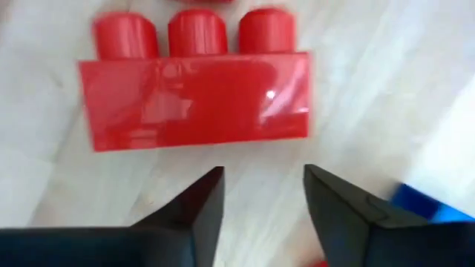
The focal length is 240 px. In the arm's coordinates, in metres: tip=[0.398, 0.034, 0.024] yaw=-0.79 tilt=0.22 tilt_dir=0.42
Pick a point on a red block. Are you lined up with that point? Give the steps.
Red block: pixel (202, 96)
Going straight down, the gripper lands at: (254, 158)
Offset right in the picture: about -0.026 m
Offset up in the picture: about 0.036 m
Picture right, in the arm's axes = (cos(yaw), sin(yaw)) = (cos(-0.79), sin(-0.79)) = (0.704, -0.710)
Picture up, in the arm's axes = (-sin(yaw), cos(yaw)) = (0.710, 0.704)
Move = offset right * picture right + offset up * picture up = -0.026 * (0.704, -0.710) + 0.036 * (0.710, 0.704) = (0.007, 0.044) m
New position = tip + move = (0.398, 0.034) + (0.007, 0.044) = (0.405, 0.078) m
Distance to move = sqrt(0.007^2 + 0.044^2) = 0.045 m
Lined up (within 0.02 m)? 0.045 >= 0.02, so no
